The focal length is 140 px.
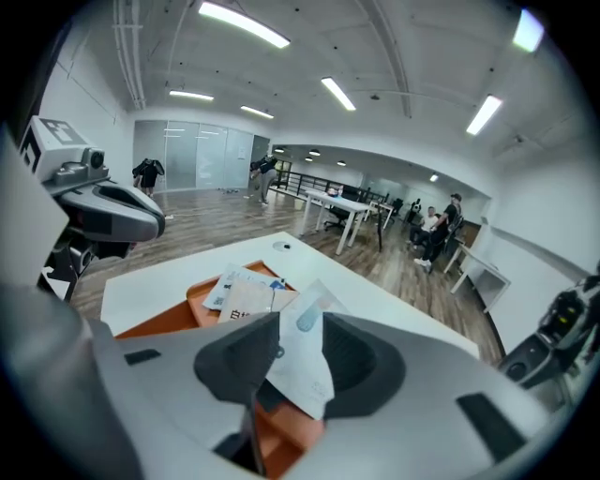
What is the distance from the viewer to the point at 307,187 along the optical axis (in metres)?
5.63

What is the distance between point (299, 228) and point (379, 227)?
5.054ft

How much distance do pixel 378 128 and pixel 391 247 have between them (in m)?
3.33

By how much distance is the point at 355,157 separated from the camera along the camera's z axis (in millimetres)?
4648

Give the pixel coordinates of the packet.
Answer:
(306, 374)

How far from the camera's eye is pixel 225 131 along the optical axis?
393.5cm

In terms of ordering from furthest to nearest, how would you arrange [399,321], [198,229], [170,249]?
1. [198,229]
2. [170,249]
3. [399,321]

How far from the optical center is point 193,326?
0.569 ft

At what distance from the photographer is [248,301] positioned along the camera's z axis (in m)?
0.16

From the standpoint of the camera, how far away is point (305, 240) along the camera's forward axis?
7.442ft

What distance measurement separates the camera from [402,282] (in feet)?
5.78

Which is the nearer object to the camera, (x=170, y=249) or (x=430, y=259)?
(x=170, y=249)

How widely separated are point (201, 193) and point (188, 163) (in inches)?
49.73

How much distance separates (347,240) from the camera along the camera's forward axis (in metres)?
2.65

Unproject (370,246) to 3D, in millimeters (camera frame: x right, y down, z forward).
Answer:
(1382, 52, 2659)

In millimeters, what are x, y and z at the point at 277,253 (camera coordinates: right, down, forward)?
(-73, 32, 437)

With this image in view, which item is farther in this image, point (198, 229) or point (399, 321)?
point (198, 229)

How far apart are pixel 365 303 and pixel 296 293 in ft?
0.73
